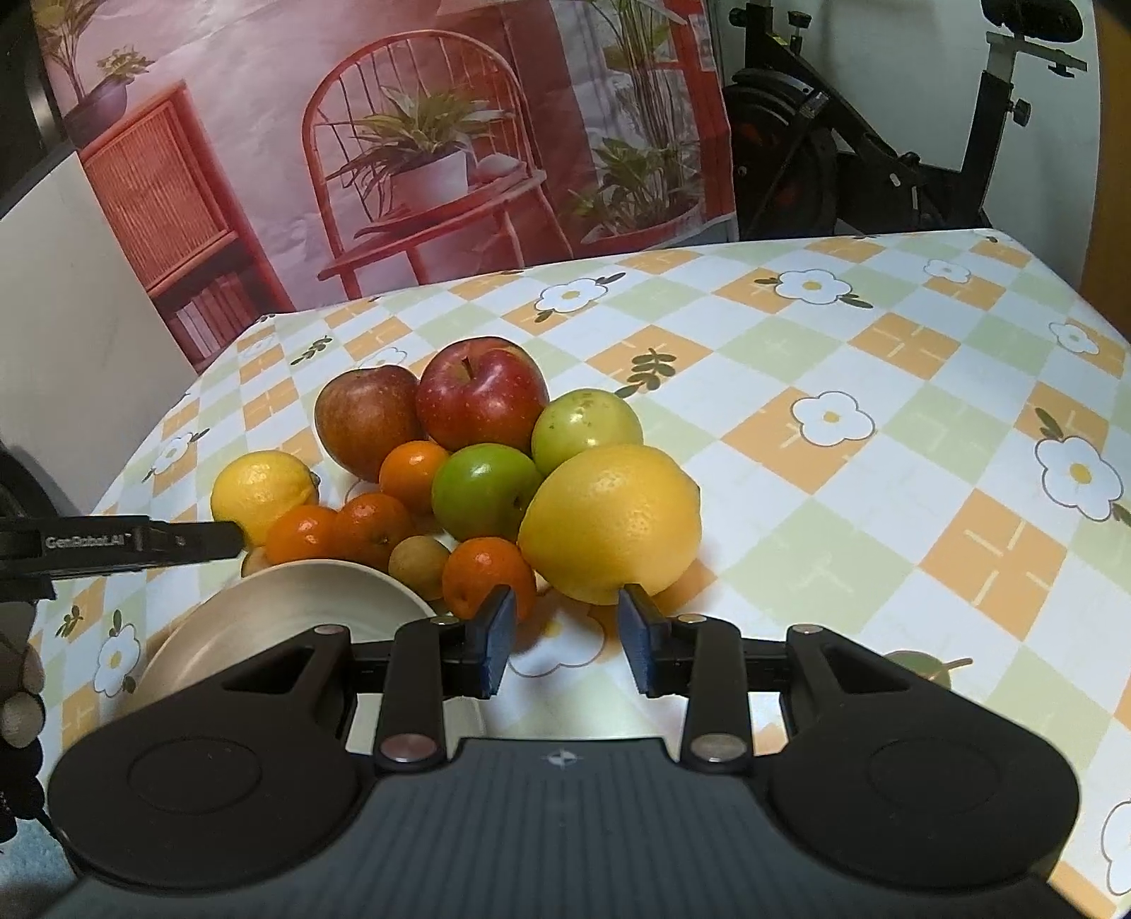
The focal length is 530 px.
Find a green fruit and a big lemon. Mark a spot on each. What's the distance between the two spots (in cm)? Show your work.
Green fruit: at (583, 419), depth ≈ 22.0 cm
Big lemon: at (614, 518), depth ≈ 16.5 cm
Offset in the image plane ≈ 3.7 cm
Depth offset = 22.0 − 16.5 = 5.5 cm
Total distance = √(offset in the image plane² + depth offset²) = √(3.7² + 5.5²) = 6.6 cm
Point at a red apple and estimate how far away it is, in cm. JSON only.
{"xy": [481, 390], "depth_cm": 23.5}
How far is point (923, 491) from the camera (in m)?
0.19
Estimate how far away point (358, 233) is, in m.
0.80
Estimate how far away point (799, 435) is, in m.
0.23
